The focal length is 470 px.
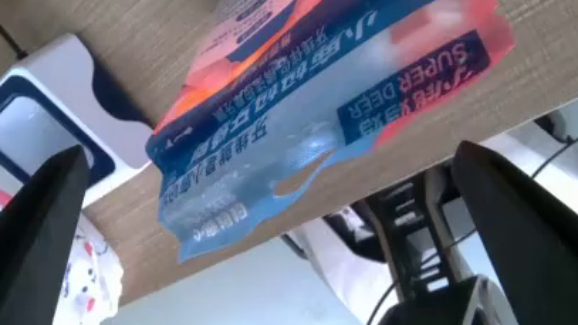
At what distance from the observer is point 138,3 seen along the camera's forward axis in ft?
1.008

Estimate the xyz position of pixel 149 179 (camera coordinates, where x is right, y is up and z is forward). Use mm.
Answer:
(-116, -14, 381)

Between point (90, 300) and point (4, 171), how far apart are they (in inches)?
5.16

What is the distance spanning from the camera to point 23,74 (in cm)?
27.2

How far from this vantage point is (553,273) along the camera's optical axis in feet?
0.293

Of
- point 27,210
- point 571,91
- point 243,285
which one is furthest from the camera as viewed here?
point 243,285

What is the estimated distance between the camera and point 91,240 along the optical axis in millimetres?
405

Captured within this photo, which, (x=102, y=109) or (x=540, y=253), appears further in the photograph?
(x=102, y=109)

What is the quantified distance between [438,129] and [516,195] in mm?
216

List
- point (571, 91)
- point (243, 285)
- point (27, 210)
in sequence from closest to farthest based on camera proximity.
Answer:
point (27, 210), point (571, 91), point (243, 285)

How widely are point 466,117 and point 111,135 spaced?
0.228 m

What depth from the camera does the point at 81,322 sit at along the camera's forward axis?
376 mm

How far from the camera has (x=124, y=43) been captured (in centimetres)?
32.2

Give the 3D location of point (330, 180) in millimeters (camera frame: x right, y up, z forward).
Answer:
(30, -13, 345)

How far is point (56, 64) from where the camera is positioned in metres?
0.291

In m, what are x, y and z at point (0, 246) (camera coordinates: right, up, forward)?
(-0.052, -0.015, 0.079)

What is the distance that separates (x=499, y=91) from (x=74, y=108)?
0.261 meters

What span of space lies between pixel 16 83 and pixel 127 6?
0.294 feet

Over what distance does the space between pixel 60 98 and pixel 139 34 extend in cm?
7.2

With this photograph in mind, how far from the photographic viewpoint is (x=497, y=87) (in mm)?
291

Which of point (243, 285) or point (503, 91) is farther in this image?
point (243, 285)

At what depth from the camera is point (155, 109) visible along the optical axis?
1.129ft

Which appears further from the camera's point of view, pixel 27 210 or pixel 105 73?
pixel 105 73
